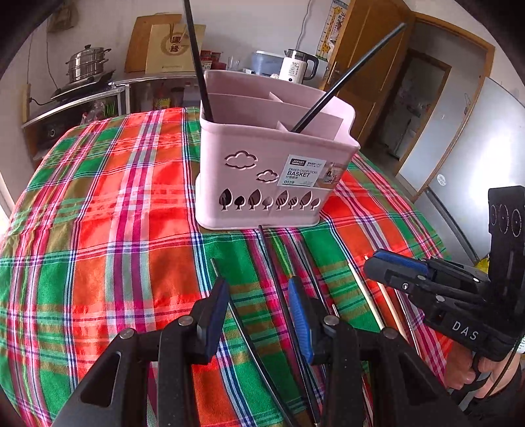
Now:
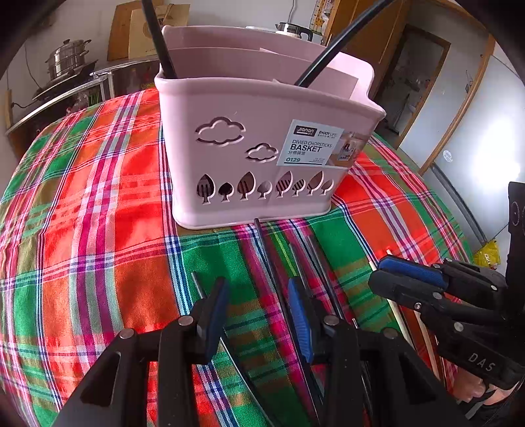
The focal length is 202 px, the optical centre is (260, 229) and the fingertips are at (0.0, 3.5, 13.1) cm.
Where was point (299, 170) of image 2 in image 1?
[293, 190]
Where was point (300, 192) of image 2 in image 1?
[294, 207]
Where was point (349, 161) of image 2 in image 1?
[332, 184]
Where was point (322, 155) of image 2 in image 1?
[310, 179]
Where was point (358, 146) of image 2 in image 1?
[338, 172]
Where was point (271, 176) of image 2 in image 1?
[273, 193]
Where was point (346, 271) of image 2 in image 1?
[328, 269]
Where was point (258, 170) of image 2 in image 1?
[264, 188]
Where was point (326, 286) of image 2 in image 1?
[312, 278]
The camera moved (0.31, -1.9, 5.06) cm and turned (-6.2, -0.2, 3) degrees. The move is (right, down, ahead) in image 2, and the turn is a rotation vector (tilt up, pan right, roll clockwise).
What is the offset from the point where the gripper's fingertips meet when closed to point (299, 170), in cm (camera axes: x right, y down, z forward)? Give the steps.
Same point in image 1: (293, 190)
Lens distortion: small
Without the rotation = (293, 190) rotated by (6.2, 0.2, -3) degrees = (292, 165)
Disparity in x = 292 - 299 = -7 px, too small to triangulate
Depth by eye: about 13.6 cm
Right of the camera = (x - centre x) * depth / focal length = (299 - 260) * 13.6 / 202 = 2.6 cm
Down from the camera = (y - centre y) * depth / focal length = (170 - 229) * 13.6 / 202 = -4.0 cm
From the fingertips = (right, down, depth) - fingertips = (2.6, -4.0, 13.6) - (0.0, 3.5, 13.1) = (2.6, -7.5, 0.5) cm
Would the fingertips close on that exact spot? no
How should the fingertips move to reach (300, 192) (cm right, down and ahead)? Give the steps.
Same point in image 1: (294, 207)
Lens distortion: small
Without the rotation = (294, 207) rotated by (6.2, 0.2, -3) degrees = (294, 183)
Disparity in y = 183 - 192 = -9 px, too small to triangulate
Depth by eye: about 15.8 cm
Right of the camera = (x - centre x) * depth / focal length = (300 - 260) * 15.8 / 202 = 3.1 cm
Down from the camera = (y - centre y) * depth / focal length = (192 - 229) * 15.8 / 202 = -2.9 cm
From the fingertips = (right, down, depth) - fingertips = (3.1, -2.9, 15.8) - (0.0, 3.5, 13.1) = (3.1, -6.4, 2.7) cm
Would the fingertips close on that exact spot? no
